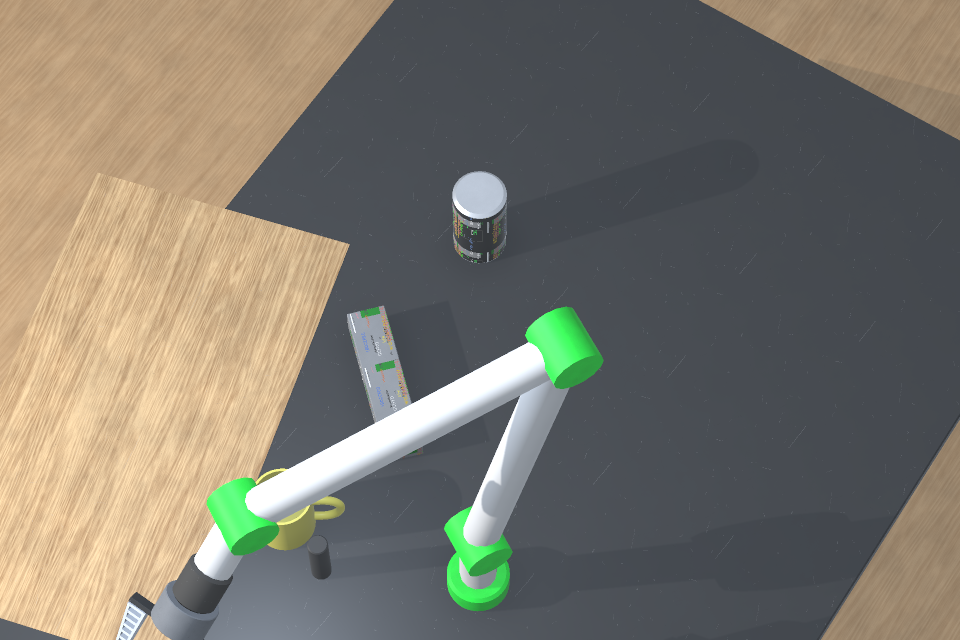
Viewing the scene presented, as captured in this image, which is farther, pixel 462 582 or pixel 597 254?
pixel 597 254

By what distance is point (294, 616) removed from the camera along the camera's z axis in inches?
115.05

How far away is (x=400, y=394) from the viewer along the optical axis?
301.2 centimetres

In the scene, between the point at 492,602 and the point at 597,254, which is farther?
the point at 597,254

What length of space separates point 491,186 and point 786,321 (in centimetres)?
40.2

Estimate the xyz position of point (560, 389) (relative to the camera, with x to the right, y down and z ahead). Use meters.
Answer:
(0.081, 0.070, 2.516)

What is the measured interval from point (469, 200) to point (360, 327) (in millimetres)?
203

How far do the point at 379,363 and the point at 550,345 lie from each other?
0.598m

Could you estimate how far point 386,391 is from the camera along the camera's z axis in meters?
3.013

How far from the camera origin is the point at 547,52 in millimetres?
3274

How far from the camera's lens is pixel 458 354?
10.091 feet

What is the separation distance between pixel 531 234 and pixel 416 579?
1.579ft

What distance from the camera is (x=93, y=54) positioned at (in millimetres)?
4011

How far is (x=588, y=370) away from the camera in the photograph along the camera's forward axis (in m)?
2.484

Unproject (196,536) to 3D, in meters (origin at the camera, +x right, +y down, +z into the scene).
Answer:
(-0.335, 0.255, 2.967)

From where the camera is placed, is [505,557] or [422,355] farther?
[422,355]

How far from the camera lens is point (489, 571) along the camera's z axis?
283.3 centimetres
